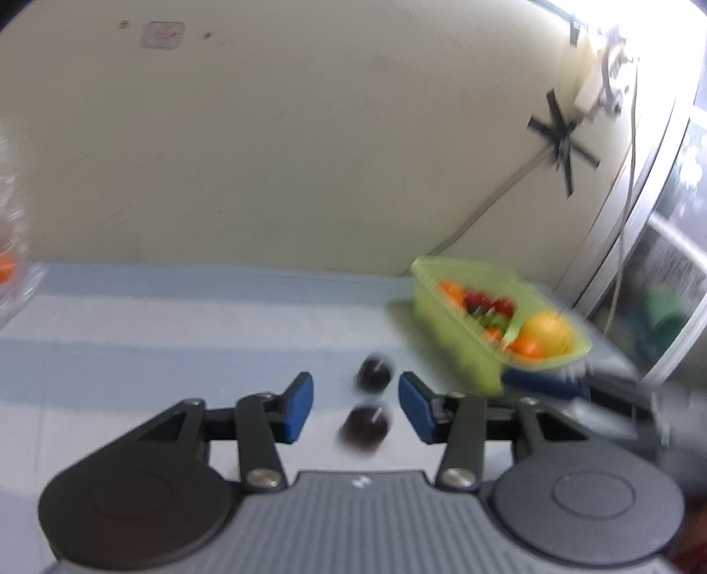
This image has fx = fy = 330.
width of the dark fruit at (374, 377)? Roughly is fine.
2 cm
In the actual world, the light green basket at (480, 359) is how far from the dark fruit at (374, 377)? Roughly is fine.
9 cm
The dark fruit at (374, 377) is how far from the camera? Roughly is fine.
22 cm
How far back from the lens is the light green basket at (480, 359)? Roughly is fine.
24 cm
